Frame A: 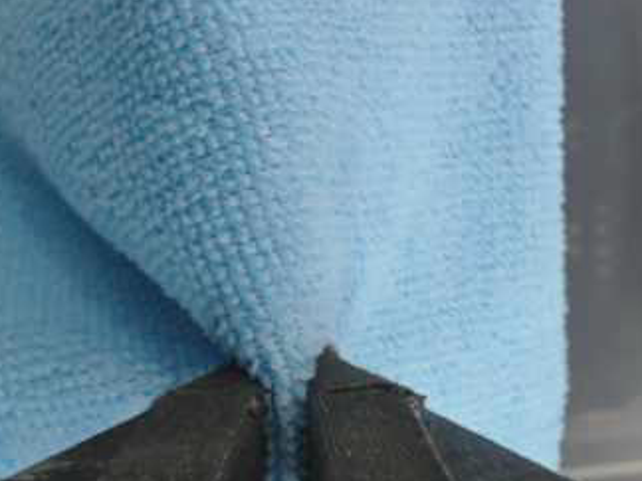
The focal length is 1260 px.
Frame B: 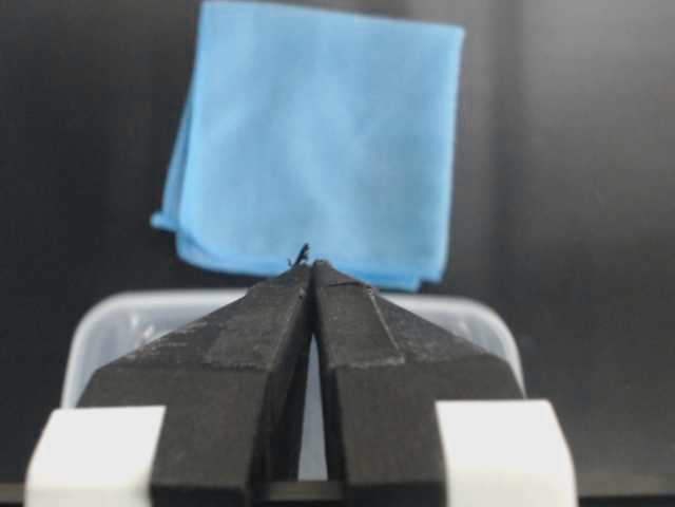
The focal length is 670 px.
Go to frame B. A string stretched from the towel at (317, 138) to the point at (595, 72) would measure 17.1 cm.
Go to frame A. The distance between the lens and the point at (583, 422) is 29.5 cm.
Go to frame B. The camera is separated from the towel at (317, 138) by 35.9 cm.
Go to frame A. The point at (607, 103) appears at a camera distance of 29.0 cm.
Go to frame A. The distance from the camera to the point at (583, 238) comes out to 29.2 cm.
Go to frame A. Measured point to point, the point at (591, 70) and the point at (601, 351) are 6.5 cm apart.
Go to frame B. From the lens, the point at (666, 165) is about 38.1 cm away.
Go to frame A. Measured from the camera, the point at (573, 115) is 29.1 cm away.
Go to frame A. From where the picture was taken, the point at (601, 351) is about 29.4 cm away.
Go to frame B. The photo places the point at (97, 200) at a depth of 35.7 cm.
